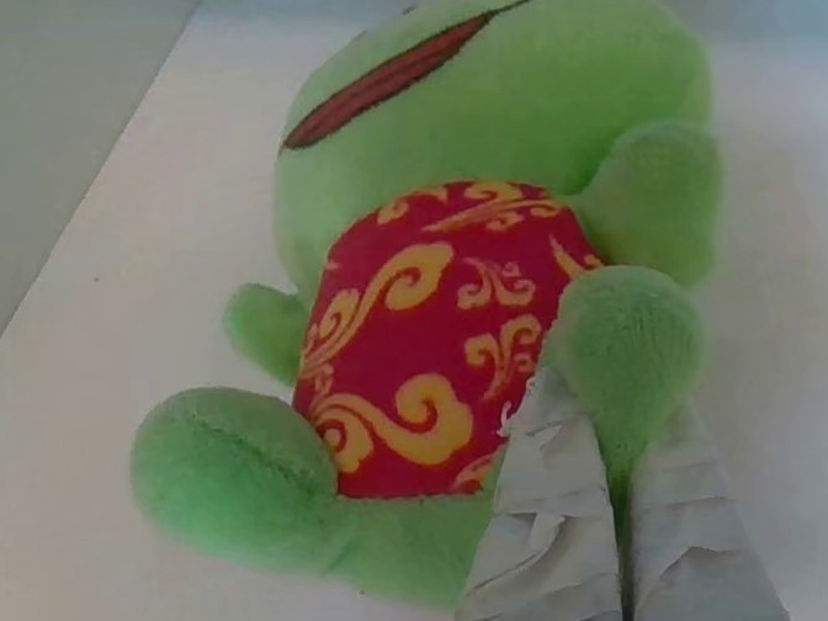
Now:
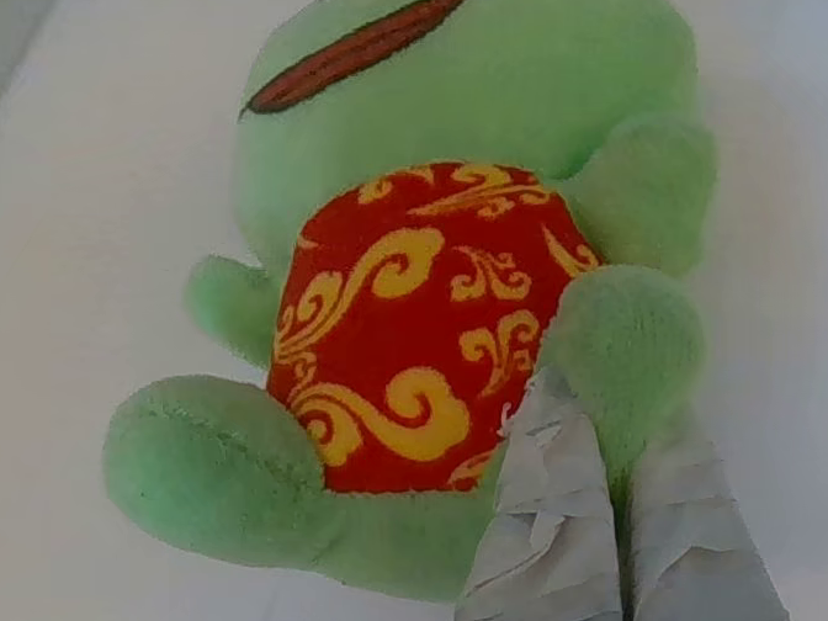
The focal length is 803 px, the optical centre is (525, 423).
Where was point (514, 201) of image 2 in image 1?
moved
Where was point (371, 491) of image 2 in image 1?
moved
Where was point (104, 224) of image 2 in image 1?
out of view
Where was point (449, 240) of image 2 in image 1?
moved
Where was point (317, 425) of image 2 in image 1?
moved
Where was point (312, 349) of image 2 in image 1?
moved
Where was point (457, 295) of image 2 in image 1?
moved
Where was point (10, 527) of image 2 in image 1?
out of view
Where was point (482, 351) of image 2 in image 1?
moved
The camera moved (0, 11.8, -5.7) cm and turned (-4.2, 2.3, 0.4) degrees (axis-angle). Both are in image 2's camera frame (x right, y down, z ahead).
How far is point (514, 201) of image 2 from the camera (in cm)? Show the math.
In image 1: it moved, so can't triangulate
Estimated depth ~ 15.1 cm
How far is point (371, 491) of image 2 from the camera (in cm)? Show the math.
In image 1: it moved, so can't triangulate
Estimated depth ~ 13.8 cm
